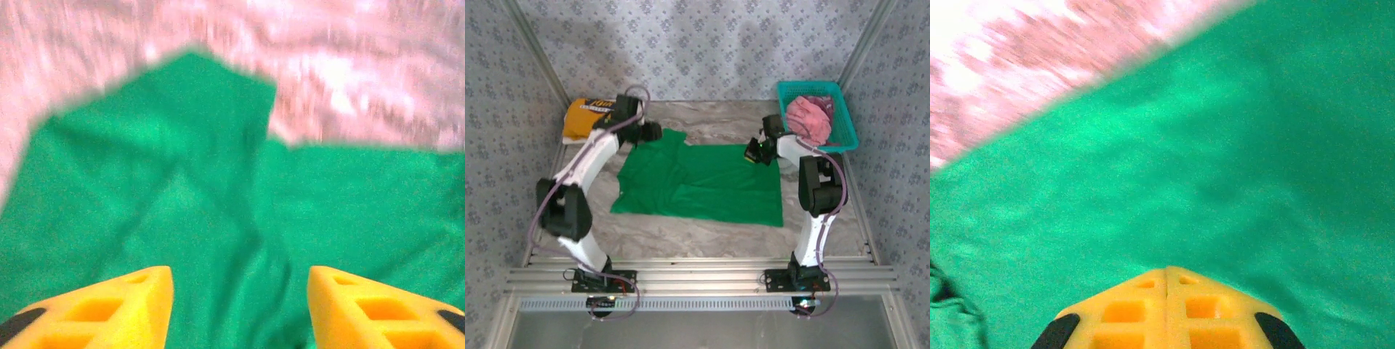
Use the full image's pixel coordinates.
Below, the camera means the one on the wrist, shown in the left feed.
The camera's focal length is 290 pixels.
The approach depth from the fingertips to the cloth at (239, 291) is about 0.119 meters.
